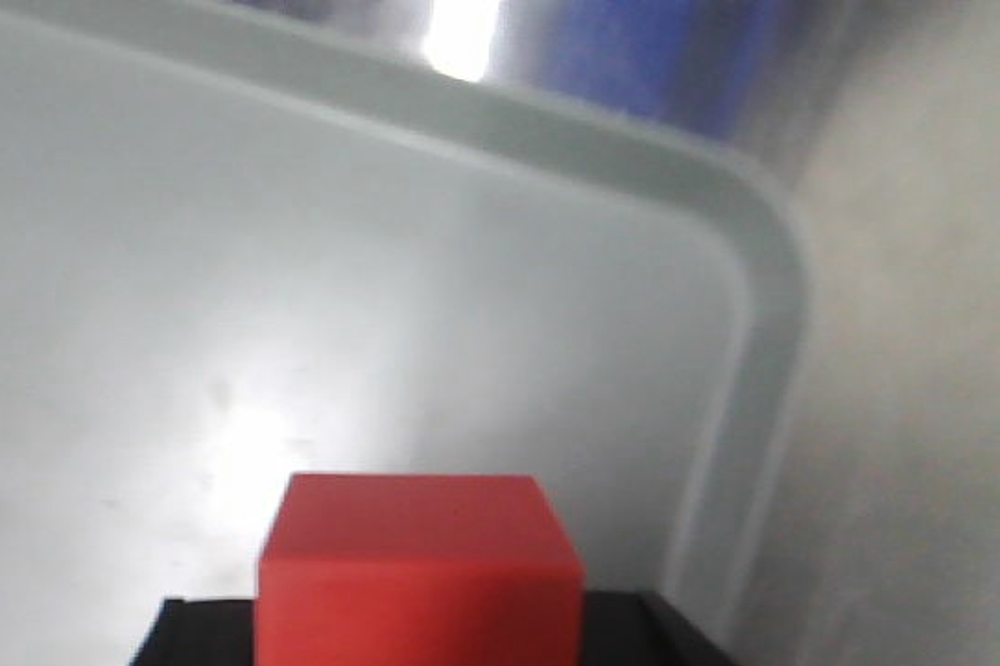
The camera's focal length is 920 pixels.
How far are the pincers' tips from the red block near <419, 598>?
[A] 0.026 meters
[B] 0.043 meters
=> A
